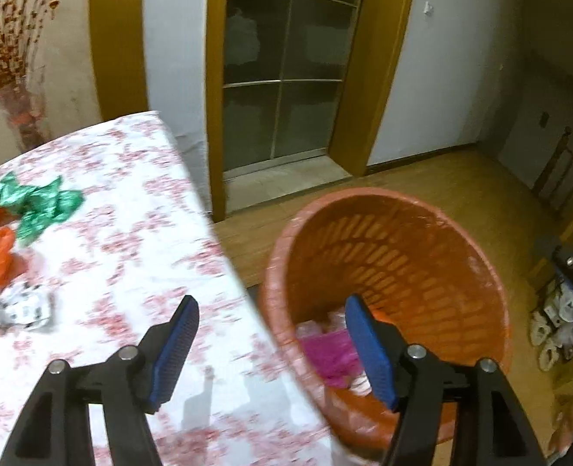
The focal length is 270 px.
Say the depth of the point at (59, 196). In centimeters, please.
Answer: 21.0
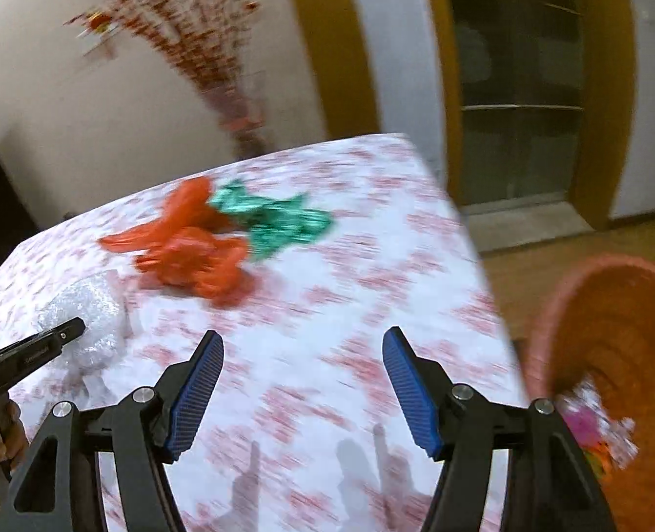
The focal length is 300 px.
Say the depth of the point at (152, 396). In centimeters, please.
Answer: 6.9
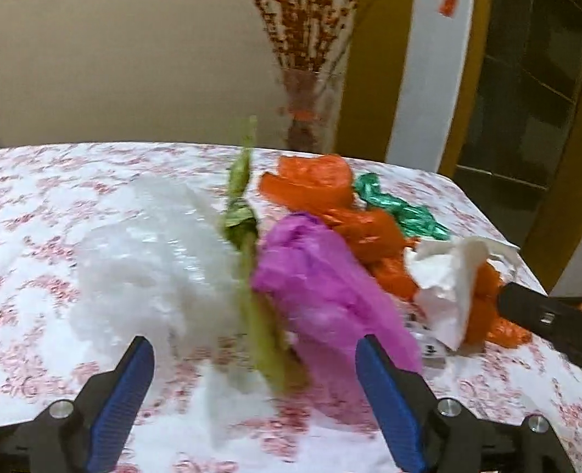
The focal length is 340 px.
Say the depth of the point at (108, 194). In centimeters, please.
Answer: 37.1
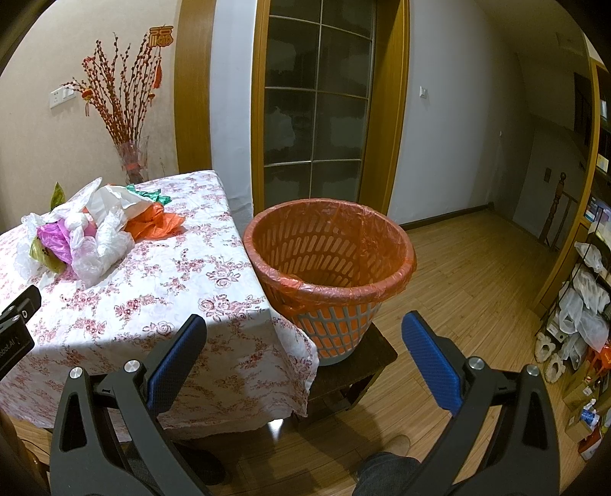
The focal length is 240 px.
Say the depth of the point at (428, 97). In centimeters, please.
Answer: 137.2
